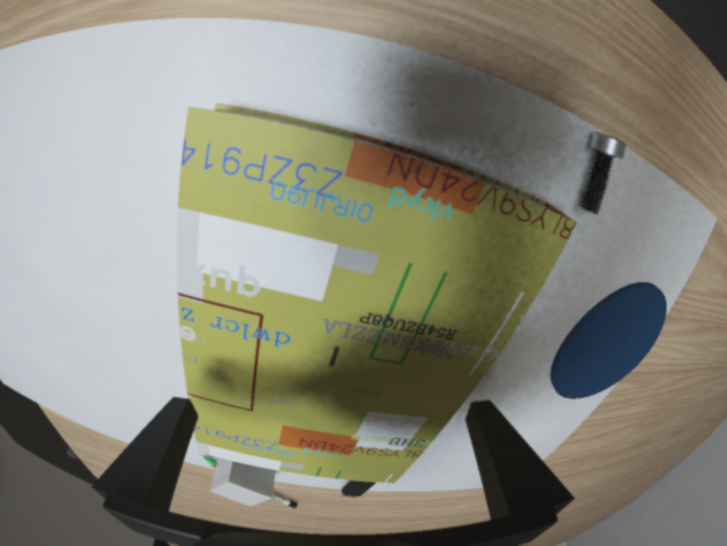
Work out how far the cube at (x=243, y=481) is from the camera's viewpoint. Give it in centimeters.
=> 18.4 centimeters
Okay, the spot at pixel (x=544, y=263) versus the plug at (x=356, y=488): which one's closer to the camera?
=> the spot at pixel (x=544, y=263)
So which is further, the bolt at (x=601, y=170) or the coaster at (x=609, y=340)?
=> the coaster
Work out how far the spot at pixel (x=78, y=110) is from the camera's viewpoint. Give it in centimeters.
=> 9.2 centimeters
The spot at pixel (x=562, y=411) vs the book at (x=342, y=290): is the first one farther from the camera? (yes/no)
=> yes
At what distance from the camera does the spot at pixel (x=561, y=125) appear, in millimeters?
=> 107 millimeters
